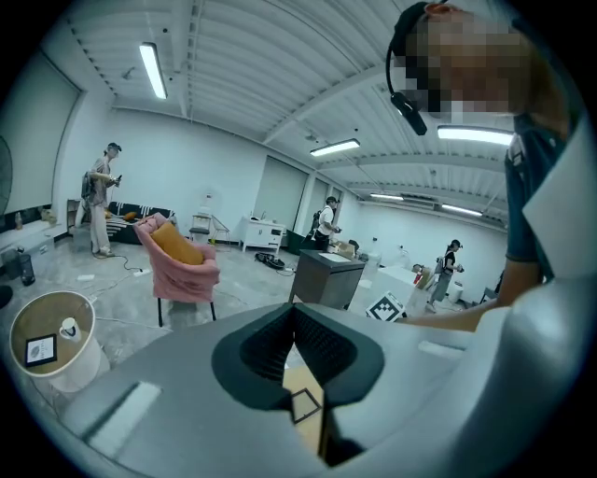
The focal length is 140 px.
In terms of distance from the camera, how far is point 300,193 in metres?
4.622

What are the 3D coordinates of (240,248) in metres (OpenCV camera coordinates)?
(-1.511, 0.294, 3.518)

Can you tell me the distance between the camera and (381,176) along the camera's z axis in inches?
146.92

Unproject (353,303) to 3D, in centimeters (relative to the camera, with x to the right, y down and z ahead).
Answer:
(95.0, 114.3, 219.3)

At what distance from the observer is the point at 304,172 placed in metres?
4.447

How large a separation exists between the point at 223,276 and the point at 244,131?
328.9 cm

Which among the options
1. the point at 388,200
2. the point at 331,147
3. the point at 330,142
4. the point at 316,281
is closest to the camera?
the point at 316,281

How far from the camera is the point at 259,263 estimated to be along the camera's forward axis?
9.525 ft

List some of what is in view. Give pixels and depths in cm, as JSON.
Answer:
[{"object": "dark cabinet", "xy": [326, 277], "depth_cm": 133.8}, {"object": "pink chair", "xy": [184, 284], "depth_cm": 89.0}]

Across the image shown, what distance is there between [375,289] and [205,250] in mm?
2849

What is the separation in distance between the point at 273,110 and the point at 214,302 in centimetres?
320.4

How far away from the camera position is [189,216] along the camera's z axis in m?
2.831

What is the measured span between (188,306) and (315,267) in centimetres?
143.2

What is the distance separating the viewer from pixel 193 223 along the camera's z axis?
2.635 m

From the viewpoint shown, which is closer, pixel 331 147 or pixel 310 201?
pixel 331 147

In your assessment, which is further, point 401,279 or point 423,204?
point 423,204

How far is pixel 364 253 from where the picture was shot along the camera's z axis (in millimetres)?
5635

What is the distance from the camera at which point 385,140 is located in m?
2.090
